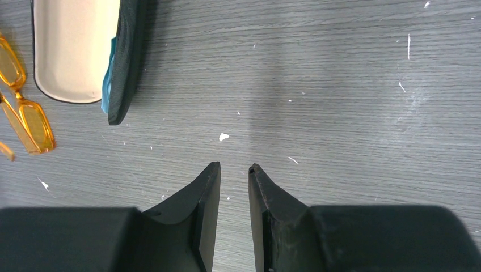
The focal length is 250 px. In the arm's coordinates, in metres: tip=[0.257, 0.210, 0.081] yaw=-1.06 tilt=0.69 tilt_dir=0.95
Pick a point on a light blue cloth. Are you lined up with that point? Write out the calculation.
Light blue cloth: pixel (107, 79)
Spot straight below the gripper: (261, 140)
Error right in the image ~ -0.109 m
Error up in the image ~ 0.052 m
Image right, in the arm's axes = (cos(yaw), sin(yaw)) = (cos(-1.06), sin(-1.06)) = (0.489, -0.872)
Image up, in the arm's axes = (-sin(yaw), cos(yaw)) = (0.872, 0.489)
Move = error right * image right + error up * image up = -0.109 * (0.489, -0.872) + 0.052 * (0.872, 0.489) = (-0.008, 0.120) m
Goal = tip + move = (0.257, 0.210) + (-0.008, 0.120) = (0.249, 0.330) m
Length of the move = sqrt((-0.008)**2 + 0.120**2) = 0.120 m
Lined up (within 0.02 m)? 0.120 >= 0.02, so no
